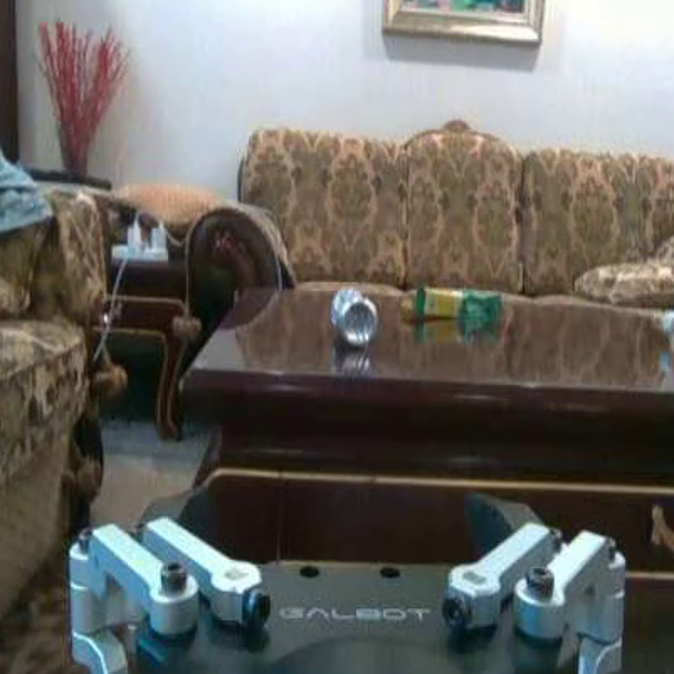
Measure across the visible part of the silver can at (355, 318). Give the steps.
True size: about 6.8 cm
Edge pixels: (331, 318), (377, 318)
Apparent size = 377 - 331 = 46 px
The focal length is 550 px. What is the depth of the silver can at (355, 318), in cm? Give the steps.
Depth = focal length * true size / apparent size = 550 * 6.8 / 46 = 81.3 cm
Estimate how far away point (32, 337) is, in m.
1.09
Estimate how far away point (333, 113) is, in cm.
277.3
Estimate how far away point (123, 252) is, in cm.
201.1
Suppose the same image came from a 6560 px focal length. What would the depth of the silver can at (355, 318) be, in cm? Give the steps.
Depth = focal length * true size / apparent size = 6560 * 6.8 / 46 = 969.7 cm
